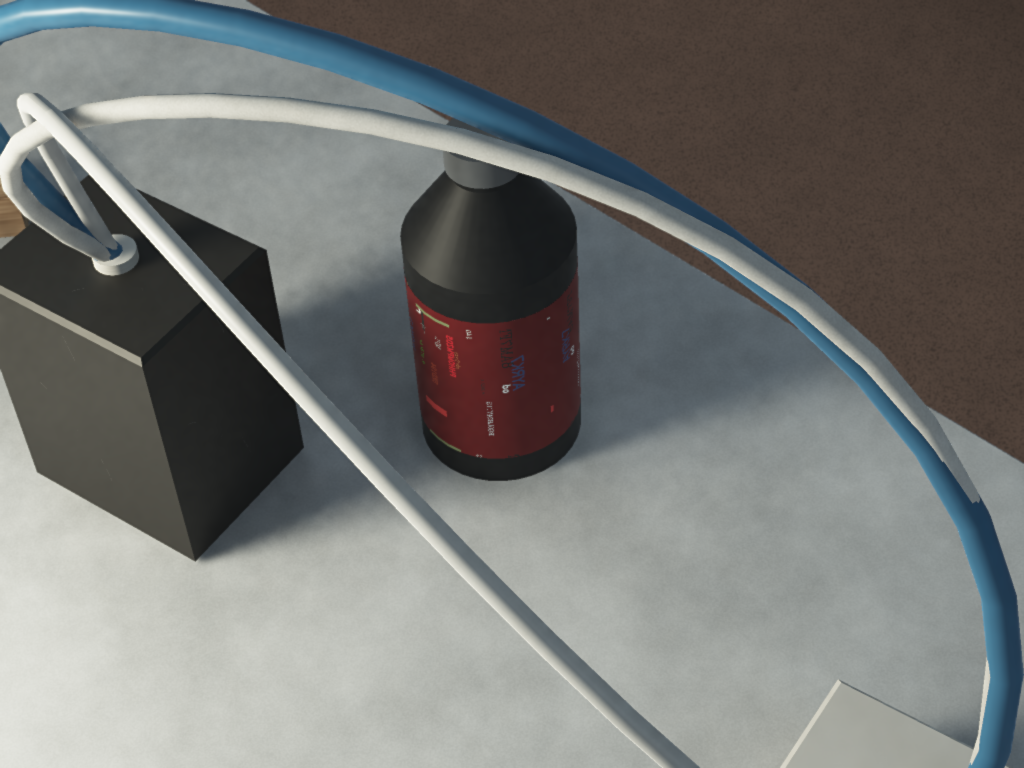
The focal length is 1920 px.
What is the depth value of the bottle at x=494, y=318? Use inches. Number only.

28.9

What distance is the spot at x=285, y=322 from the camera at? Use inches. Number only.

34.4

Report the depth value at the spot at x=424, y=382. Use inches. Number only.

30.9

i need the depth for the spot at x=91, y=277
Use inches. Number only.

28.5

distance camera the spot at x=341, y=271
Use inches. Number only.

35.2

